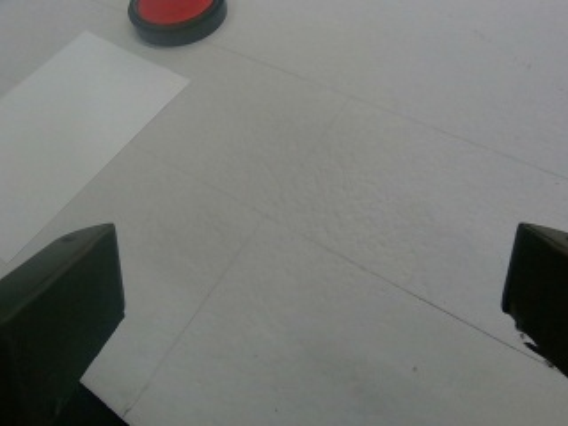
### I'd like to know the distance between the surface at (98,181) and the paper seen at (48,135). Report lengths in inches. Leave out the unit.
2.1

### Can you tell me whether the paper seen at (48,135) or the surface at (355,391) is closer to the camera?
surface at (355,391)

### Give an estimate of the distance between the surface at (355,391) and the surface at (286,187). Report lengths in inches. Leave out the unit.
4.0

